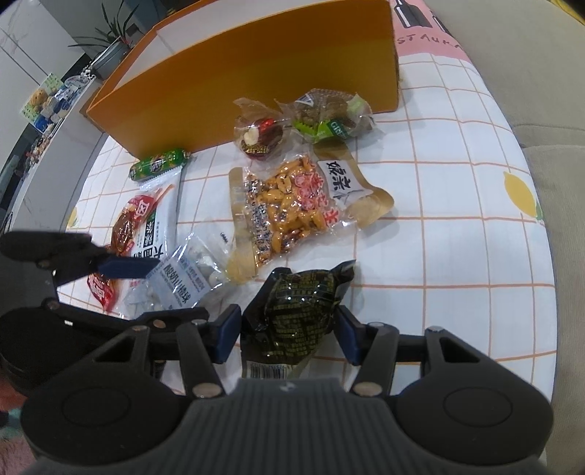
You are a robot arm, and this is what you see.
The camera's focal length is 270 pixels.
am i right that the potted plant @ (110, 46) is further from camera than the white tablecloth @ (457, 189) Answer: Yes
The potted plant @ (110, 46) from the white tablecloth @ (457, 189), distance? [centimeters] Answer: Approximately 197.4cm
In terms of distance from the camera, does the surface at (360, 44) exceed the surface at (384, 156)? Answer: No
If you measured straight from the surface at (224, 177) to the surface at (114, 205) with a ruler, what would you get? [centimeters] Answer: Approximately 17.1cm
